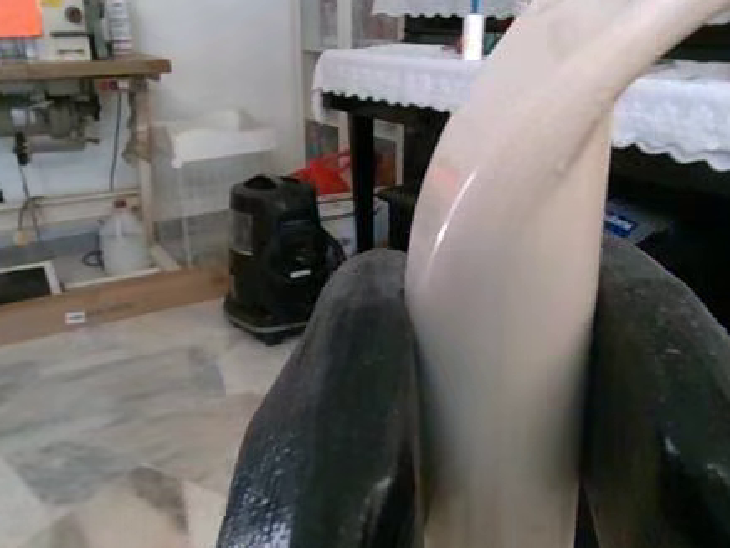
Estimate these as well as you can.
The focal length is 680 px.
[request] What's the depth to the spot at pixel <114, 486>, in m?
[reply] 1.265 m
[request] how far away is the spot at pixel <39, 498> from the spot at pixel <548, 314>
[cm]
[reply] 137.8 cm
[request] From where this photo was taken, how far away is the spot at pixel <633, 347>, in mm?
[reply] 63 mm
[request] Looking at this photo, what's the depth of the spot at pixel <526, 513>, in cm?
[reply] 8.2 cm
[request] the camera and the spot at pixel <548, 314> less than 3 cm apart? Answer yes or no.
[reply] No
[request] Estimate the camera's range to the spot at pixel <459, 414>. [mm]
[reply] 76 mm
